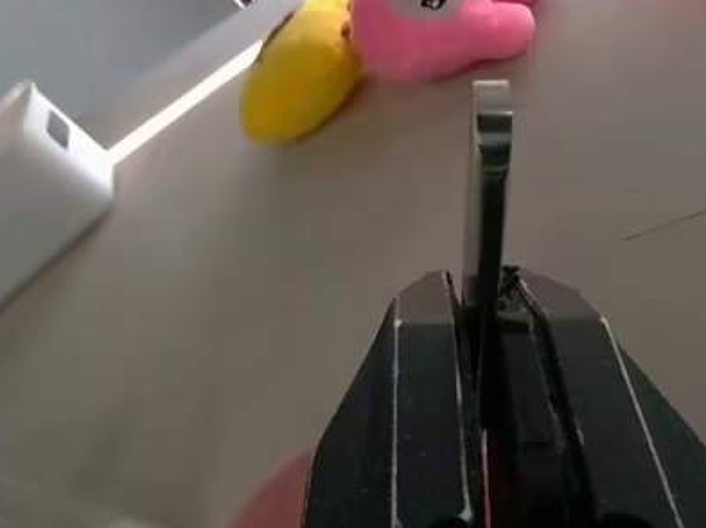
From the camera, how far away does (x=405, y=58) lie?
1.020 feet

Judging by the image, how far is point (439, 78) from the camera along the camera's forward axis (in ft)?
1.069

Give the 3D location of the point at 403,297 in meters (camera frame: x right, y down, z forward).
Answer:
(0.006, 0.004, 0.083)

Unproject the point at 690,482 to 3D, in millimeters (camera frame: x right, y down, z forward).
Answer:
(29, 19, 59)

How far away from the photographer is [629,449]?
0.061 meters

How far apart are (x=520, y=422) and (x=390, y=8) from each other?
0.869 ft

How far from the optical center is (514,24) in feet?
0.962

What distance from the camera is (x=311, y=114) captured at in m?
0.374

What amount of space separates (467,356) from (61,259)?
1.646ft

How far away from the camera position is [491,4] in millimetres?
296

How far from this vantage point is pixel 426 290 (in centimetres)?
8.4

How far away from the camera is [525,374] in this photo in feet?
0.228

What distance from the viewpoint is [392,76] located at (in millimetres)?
326

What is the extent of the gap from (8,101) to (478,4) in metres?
0.427

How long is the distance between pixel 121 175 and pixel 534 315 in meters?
0.521

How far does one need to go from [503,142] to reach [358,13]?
259 millimetres

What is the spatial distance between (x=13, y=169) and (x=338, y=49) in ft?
0.843

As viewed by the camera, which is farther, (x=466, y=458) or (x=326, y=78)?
(x=326, y=78)

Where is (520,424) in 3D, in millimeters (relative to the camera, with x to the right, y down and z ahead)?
(15, 15, 65)
